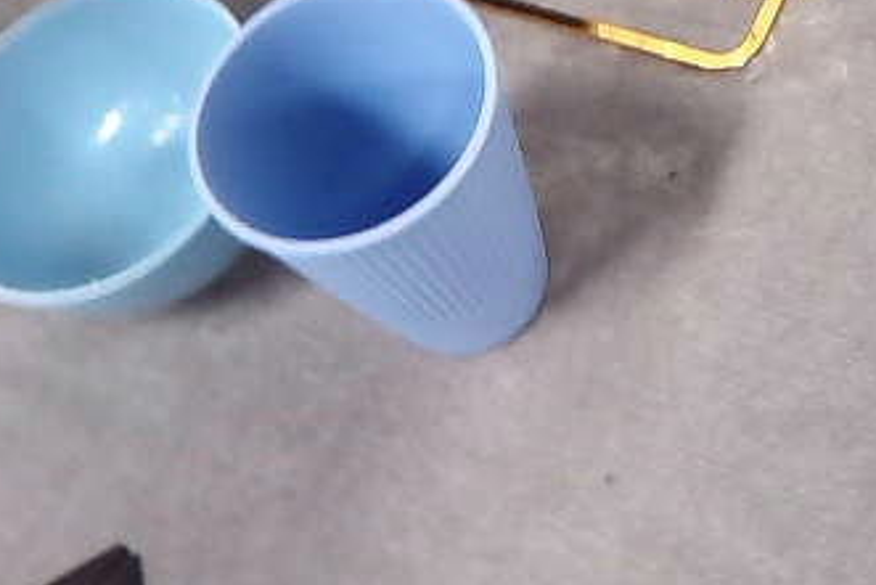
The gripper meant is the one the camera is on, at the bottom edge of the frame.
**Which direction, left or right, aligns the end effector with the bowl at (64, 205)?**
Left.

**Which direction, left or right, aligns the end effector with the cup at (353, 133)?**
Left.

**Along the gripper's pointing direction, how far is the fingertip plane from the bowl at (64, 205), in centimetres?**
30.6 cm.

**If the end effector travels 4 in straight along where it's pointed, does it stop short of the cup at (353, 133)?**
Yes.

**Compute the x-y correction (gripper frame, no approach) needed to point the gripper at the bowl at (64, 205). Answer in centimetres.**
Left: 16.6 cm, down: 5.2 cm.

